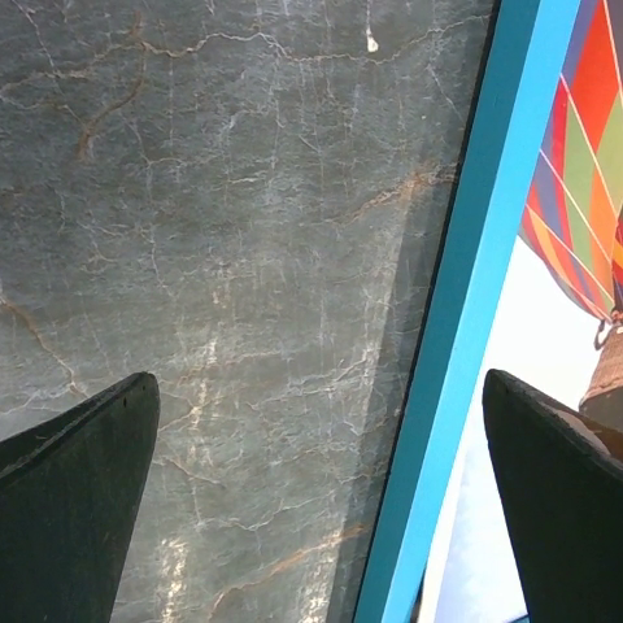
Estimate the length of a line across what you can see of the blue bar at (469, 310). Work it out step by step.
Physical span ~ 2.7 cm
Opposite edges: (431, 301), (492, 317)
Span in the image = sqrt((492 - 431)**2 + (317 - 301)**2) = 63 px
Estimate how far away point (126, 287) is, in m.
0.19
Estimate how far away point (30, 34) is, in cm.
15.1
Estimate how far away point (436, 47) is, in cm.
21.2
